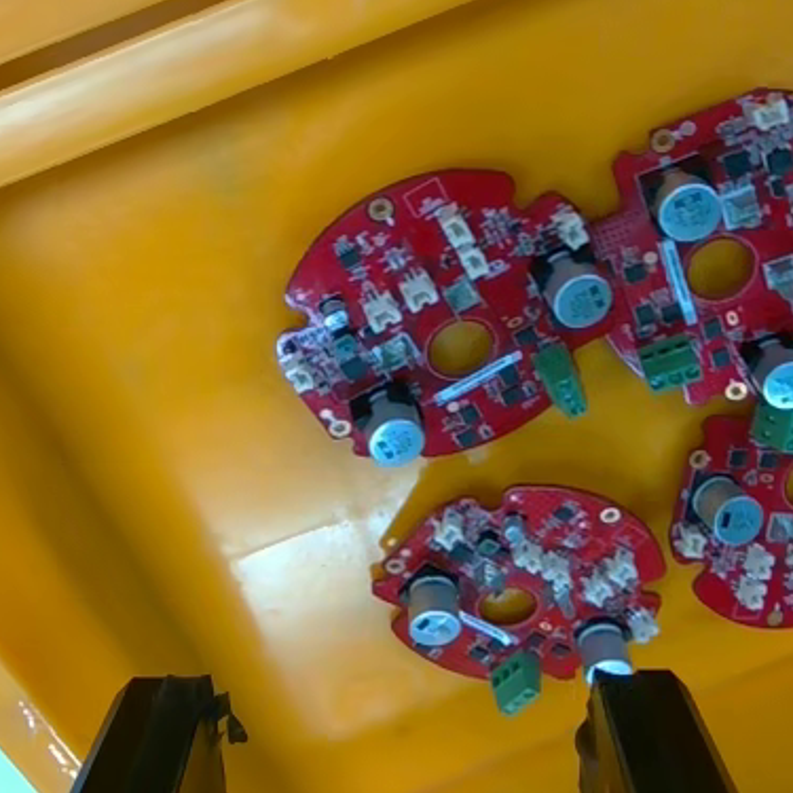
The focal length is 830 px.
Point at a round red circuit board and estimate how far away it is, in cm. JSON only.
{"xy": [567, 561], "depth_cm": 26.2}
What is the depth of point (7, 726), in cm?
20.0
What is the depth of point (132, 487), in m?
0.249
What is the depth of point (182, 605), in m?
0.269
